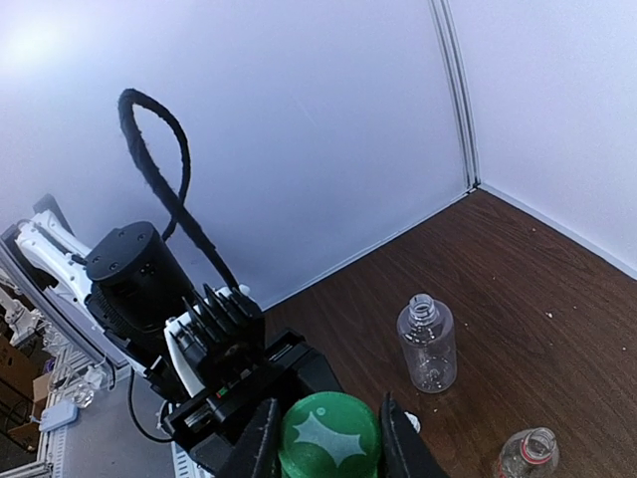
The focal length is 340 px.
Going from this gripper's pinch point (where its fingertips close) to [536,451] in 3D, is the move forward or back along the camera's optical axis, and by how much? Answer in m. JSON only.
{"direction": "forward", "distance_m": 0.111}

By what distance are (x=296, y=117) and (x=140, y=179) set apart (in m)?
0.299

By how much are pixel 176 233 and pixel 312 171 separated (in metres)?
0.283

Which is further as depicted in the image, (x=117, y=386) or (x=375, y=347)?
(x=117, y=386)

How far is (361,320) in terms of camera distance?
1.905 feet

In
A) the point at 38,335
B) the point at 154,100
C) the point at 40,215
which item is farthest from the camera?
the point at 38,335

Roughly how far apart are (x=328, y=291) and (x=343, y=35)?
1.619ft

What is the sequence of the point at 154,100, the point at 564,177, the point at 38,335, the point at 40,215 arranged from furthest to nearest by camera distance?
the point at 38,335 → the point at 564,177 → the point at 154,100 → the point at 40,215

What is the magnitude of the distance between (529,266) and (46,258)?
719 mm

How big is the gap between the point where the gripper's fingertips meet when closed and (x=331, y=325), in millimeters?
514

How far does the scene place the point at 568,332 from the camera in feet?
1.336

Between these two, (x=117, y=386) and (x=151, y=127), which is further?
(x=117, y=386)

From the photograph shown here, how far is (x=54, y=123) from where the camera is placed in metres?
0.417

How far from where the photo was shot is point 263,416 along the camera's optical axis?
81 mm

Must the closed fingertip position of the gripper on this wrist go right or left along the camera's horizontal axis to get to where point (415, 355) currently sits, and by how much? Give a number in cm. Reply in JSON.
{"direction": "right", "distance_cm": 10.8}

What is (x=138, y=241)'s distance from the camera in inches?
7.54

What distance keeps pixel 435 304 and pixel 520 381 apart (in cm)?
19.3

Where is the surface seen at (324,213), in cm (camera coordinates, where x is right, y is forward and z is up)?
(0.3, 69.6, 4.8)

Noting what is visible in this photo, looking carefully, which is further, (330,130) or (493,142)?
(493,142)

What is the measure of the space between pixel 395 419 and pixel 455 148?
792 millimetres

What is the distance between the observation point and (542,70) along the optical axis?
0.453m

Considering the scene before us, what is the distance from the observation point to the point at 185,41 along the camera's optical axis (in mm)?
453

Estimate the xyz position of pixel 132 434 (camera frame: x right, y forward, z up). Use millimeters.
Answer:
(-371, 507, -385)

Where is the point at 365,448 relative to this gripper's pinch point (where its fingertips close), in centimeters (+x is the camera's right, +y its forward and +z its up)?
(0.9, -1.6, -0.1)

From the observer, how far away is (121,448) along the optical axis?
1.595 feet

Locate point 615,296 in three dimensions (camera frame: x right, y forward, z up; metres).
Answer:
(0.483, 0.407, -0.098)

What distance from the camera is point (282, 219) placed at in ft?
2.176
